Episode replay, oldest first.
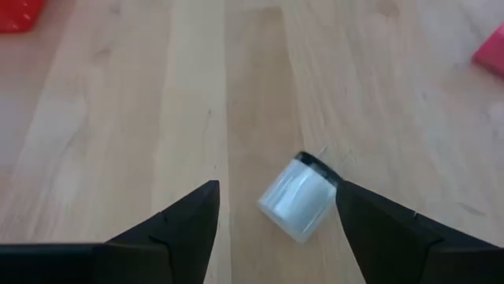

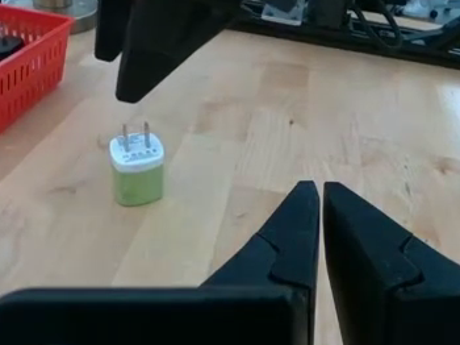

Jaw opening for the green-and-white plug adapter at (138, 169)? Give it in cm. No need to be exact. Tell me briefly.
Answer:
The green-and-white plug adapter at (138, 169) is roughly 3cm across.
